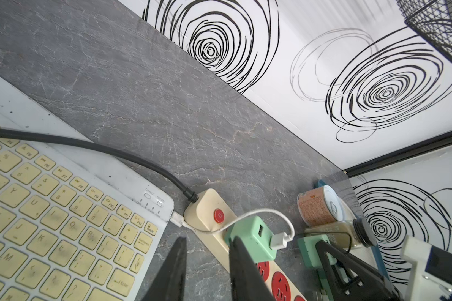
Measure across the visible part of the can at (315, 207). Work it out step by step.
True size ≈ 9.2 cm
Edge pixels: (300, 213), (339, 200)
Apparent size = sqrt((339 - 300)^2 + (213 - 200)^2) = 41 px
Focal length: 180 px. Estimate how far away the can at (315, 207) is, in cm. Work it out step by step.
Depth = focal length * true size / apparent size = 180 * 9.2 / 41 = 40.4 cm
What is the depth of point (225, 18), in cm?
40.9
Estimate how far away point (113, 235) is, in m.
0.178
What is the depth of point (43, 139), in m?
0.174
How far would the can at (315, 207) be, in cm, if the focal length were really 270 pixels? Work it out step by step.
Depth = focal length * true size / apparent size = 270 * 9.2 / 41 = 60.6 cm
